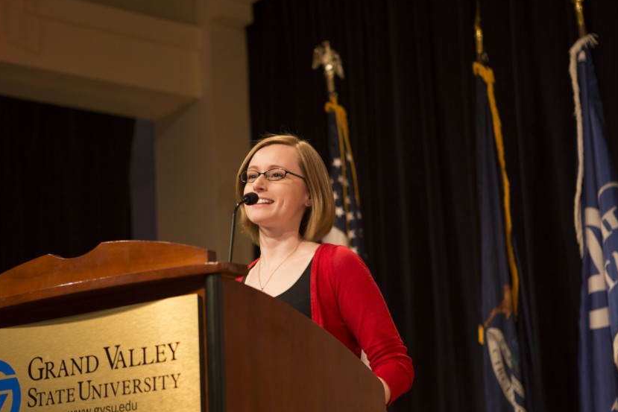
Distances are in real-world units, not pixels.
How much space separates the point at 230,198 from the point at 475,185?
191 cm

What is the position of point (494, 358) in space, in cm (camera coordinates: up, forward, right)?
(-71, 385, 87)

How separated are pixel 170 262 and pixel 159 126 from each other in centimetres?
508

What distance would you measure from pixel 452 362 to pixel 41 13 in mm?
3203

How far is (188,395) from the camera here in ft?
3.67

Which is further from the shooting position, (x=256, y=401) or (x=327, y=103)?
(x=327, y=103)

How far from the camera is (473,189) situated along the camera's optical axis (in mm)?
4382

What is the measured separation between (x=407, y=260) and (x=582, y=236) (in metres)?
1.20

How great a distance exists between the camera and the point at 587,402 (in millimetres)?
3442

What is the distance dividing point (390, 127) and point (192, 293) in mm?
3851

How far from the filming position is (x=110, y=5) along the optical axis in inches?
218

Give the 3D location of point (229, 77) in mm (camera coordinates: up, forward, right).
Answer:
(906, 5848, -560)

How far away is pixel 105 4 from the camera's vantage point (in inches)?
217

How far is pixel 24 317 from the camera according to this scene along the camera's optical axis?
1312 mm

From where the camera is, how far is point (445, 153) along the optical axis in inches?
183

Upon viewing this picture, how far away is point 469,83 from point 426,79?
30 cm

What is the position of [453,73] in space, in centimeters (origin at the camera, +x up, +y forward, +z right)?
(74, 461, 80)

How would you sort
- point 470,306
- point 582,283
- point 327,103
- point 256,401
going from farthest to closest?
point 327,103, point 470,306, point 582,283, point 256,401

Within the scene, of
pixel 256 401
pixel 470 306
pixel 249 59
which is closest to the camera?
pixel 256 401

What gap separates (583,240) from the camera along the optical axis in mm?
3641

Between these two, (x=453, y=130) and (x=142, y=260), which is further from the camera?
(x=453, y=130)

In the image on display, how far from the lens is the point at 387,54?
16.5 feet
